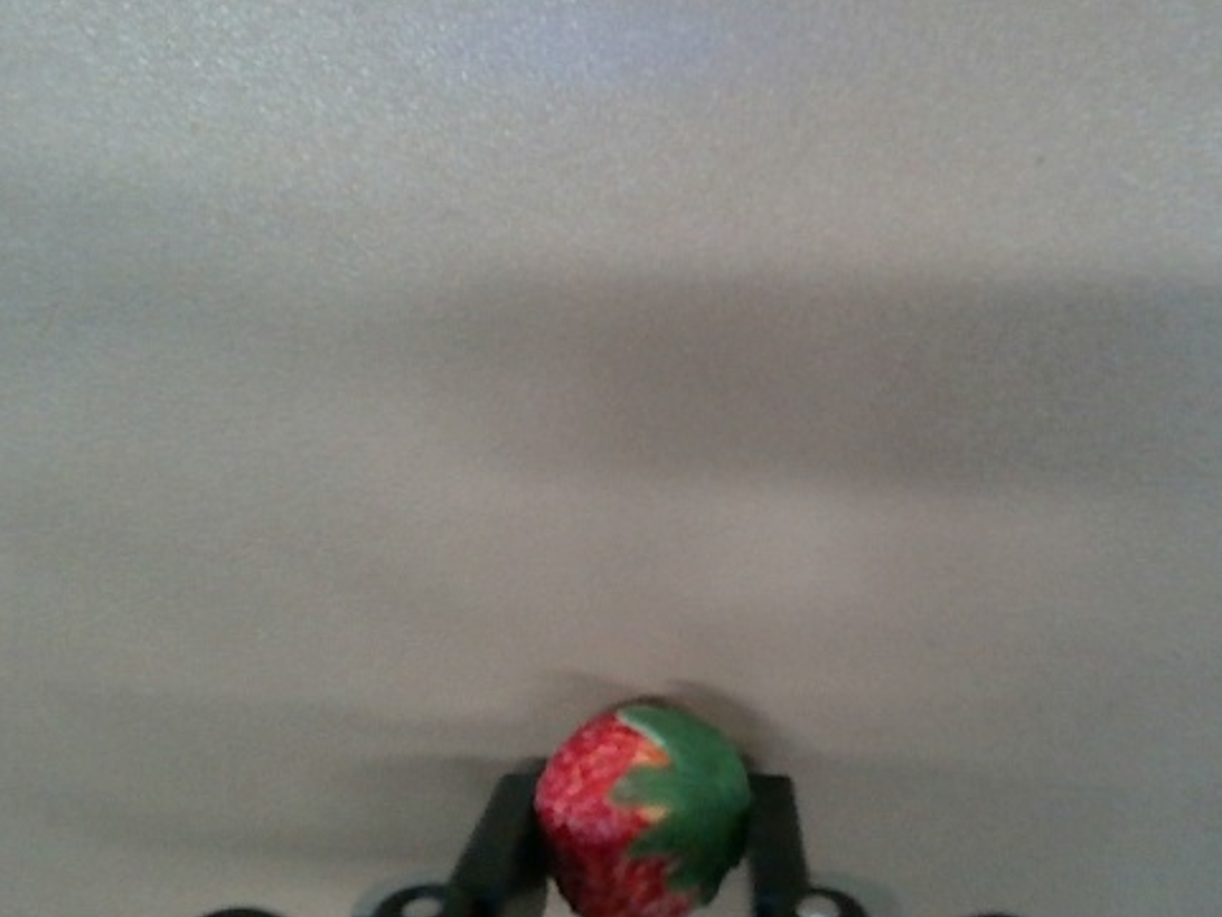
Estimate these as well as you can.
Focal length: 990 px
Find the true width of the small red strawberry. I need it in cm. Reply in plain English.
About 3.0 cm.

